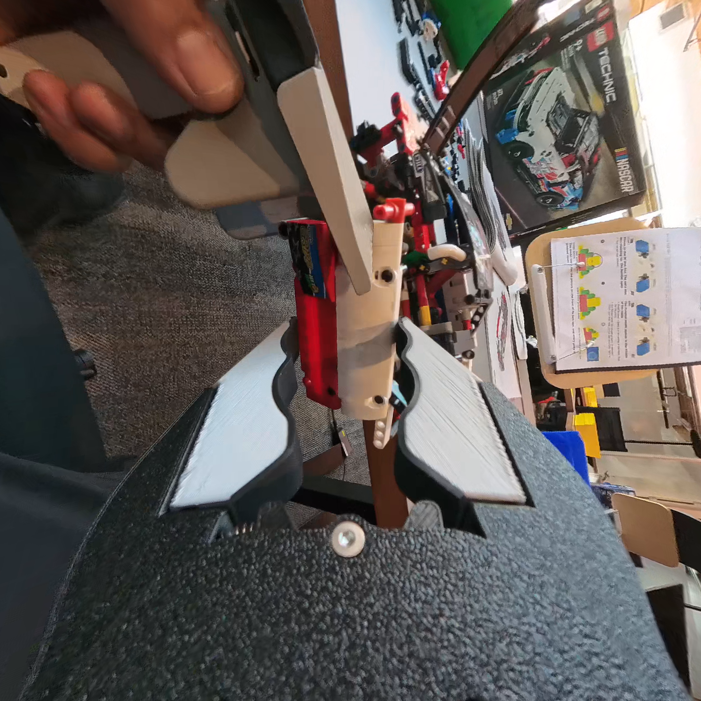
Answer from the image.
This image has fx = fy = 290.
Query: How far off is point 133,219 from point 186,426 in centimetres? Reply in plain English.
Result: The Euclidean distance from point 186,426 to point 133,219 measures 86.2 centimeters.
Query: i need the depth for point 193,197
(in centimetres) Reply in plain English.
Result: Relative to the camera, point 193,197 sits at a depth of 10.1 centimeters.
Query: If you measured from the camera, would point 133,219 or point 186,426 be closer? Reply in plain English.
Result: Of point 133,219 and point 186,426, the shallower in depth is point 186,426.
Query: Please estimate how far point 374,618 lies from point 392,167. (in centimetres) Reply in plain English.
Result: The vector from point 374,618 to point 392,167 has a length of 25.3 centimeters.
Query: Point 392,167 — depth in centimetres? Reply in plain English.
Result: Point 392,167 is at a depth of 22.1 centimeters.
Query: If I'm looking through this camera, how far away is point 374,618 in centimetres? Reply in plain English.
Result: The distance between the lens and point 374,618 is 4.3 centimeters.
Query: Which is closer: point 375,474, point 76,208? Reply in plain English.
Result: For point 375,474 versus point 76,208, closer to the camera is point 375,474.
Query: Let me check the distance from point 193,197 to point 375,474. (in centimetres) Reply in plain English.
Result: As the crow flies, point 193,197 to point 375,474 is 21.9 centimeters.
